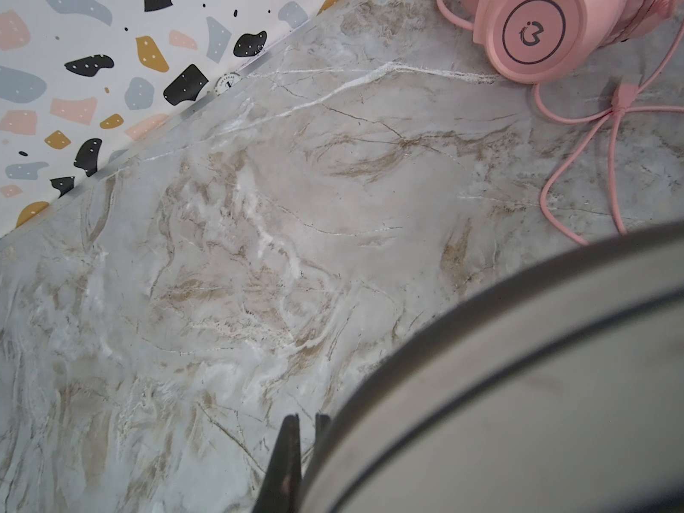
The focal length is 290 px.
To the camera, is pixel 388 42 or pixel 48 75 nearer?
pixel 48 75

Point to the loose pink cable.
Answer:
(620,104)

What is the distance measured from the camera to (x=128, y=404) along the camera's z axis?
26.1 cm

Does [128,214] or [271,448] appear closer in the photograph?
[271,448]

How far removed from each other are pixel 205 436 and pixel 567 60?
1.503ft

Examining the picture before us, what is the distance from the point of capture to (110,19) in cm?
27.5

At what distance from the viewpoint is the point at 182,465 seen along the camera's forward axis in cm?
24.5

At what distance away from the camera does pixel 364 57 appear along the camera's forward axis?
0.362 meters

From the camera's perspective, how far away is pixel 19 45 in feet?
0.799

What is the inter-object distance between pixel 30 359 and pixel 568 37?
60.1cm

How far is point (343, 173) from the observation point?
320 mm

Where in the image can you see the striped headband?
(529, 377)

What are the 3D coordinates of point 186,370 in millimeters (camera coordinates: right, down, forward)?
(-156, 107, 269)

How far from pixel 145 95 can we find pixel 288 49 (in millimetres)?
188

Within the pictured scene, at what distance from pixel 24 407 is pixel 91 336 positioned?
0.096m

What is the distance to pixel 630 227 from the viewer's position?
11.38 inches

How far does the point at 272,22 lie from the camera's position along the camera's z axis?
38.4 cm

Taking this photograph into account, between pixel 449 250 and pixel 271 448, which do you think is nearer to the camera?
pixel 271 448

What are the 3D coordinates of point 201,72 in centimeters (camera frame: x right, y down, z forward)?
(-18.4, -22.4, 36.7)
